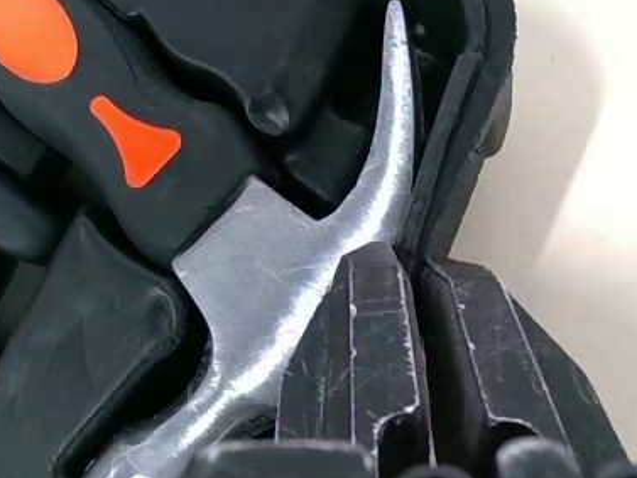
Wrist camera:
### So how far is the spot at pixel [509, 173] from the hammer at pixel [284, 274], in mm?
54 millimeters

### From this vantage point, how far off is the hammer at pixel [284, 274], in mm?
108 millimeters

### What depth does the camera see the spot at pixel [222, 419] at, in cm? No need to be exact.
11 centimeters

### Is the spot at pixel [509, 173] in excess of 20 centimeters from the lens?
no

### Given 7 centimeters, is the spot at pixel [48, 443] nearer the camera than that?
no

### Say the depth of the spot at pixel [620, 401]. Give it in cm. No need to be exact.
11 centimeters

